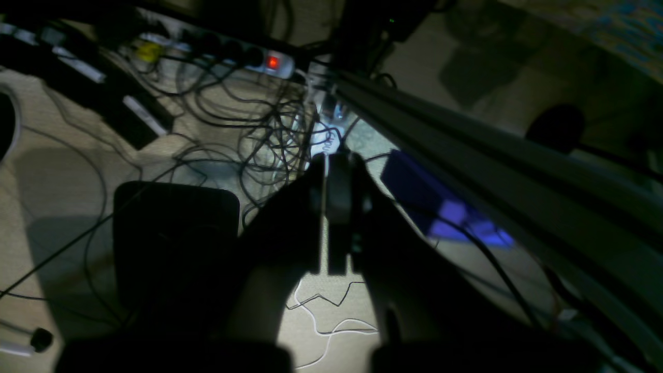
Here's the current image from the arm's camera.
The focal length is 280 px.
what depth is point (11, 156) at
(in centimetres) Depth: 53.6 centimetres.
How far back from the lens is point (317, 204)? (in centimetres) Around 9.1 centimetres.
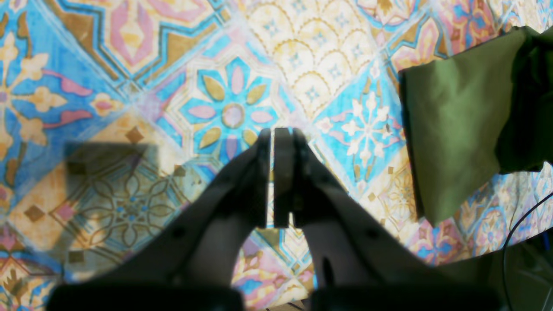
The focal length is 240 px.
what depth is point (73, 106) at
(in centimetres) Depth: 12.7 centimetres.
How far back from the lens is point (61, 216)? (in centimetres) Around 13.1 centimetres.
